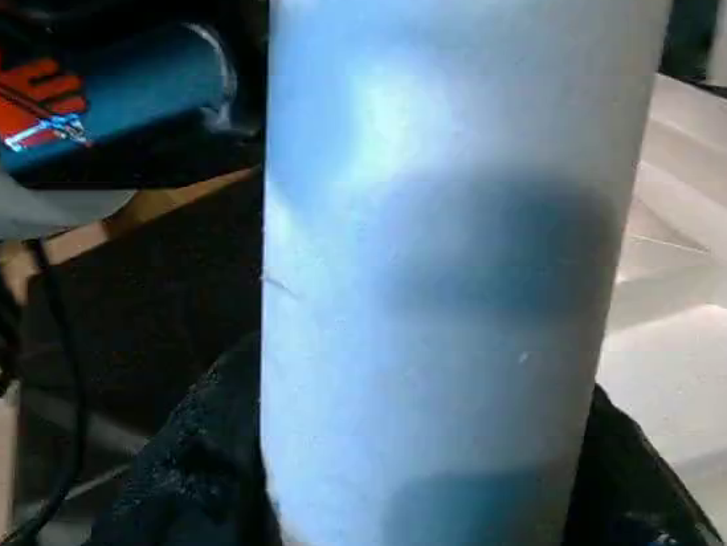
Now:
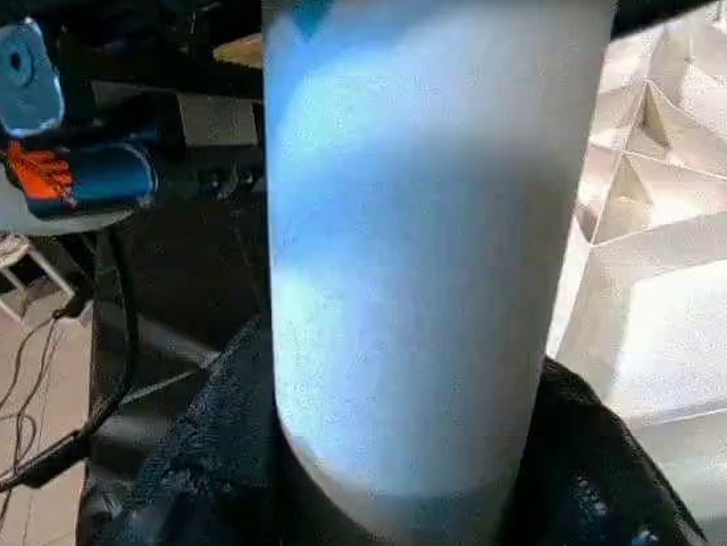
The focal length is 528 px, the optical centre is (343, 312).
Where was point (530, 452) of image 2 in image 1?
on the gripper
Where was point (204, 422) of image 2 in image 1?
on the gripper
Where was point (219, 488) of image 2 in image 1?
on the gripper
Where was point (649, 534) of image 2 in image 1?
on the gripper
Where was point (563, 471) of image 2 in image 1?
on the gripper
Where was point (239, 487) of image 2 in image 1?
on the gripper
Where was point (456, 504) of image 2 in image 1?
out of view
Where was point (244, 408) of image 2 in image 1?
on the gripper
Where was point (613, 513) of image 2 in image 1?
on the gripper
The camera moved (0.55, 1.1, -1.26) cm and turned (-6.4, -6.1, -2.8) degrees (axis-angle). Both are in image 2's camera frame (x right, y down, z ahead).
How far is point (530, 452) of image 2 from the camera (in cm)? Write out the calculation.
In image 1: it moves with the camera, so can't triangulate
Depth by eye: about 7.7 cm
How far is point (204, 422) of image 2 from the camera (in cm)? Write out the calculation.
In image 1: it moves with the camera, so can't triangulate
Depth by eye: about 7.1 cm
